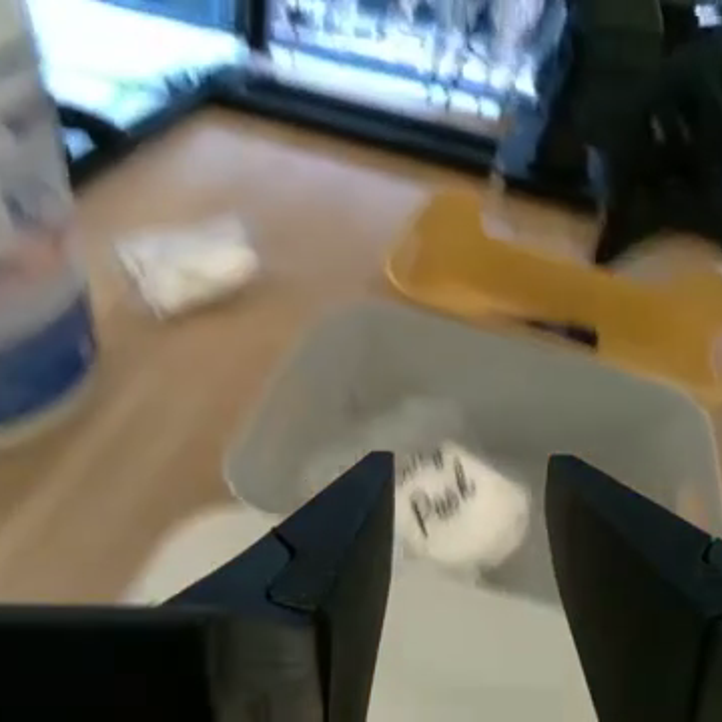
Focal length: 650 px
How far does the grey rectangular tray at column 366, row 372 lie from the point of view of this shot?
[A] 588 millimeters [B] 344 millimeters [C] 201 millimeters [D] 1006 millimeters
[B]
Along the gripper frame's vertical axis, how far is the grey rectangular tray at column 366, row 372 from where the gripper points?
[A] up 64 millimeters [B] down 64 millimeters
[B]
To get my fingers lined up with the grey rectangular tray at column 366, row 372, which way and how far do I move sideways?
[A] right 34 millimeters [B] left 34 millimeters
[B]
